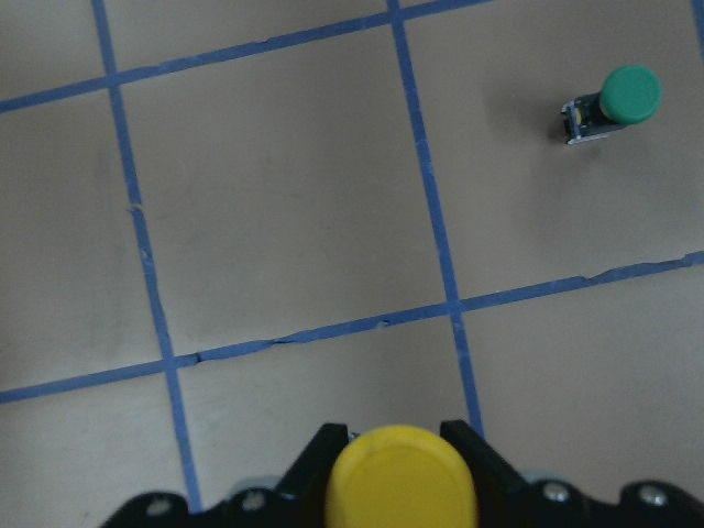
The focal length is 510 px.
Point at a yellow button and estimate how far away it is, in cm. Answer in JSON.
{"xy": [399, 477], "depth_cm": 13.0}
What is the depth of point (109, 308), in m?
0.427
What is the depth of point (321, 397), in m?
0.421
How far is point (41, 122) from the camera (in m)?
0.426
